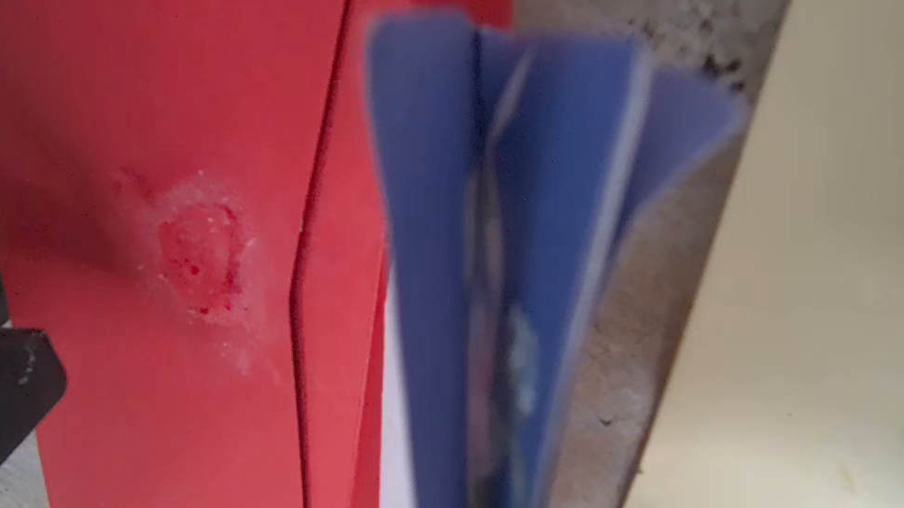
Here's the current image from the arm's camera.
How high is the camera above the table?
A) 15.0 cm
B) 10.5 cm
B
